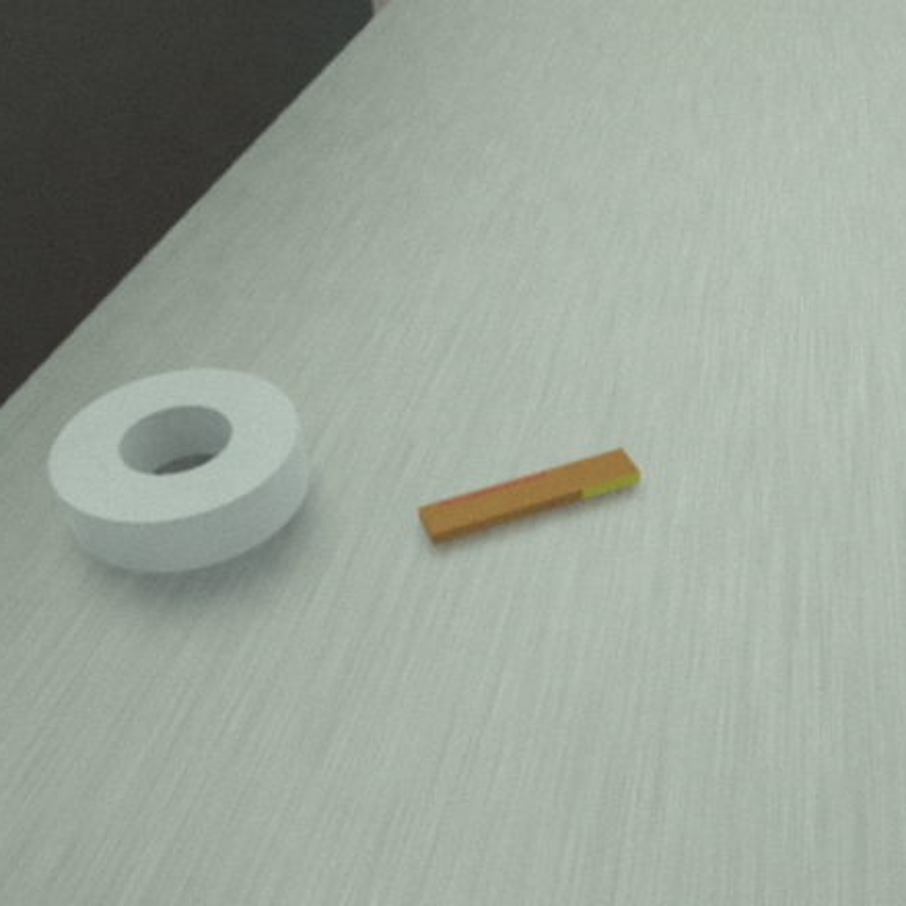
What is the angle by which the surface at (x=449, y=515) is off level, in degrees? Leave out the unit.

1

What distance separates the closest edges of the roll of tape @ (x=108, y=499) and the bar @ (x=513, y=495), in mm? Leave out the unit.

36

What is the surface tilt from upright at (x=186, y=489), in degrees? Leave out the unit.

90

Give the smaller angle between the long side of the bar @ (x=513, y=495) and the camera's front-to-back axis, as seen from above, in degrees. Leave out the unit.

73

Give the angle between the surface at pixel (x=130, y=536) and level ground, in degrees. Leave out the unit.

90

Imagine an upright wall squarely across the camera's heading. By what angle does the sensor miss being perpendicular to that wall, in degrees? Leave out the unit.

51

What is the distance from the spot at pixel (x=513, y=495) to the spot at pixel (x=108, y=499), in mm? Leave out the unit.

111

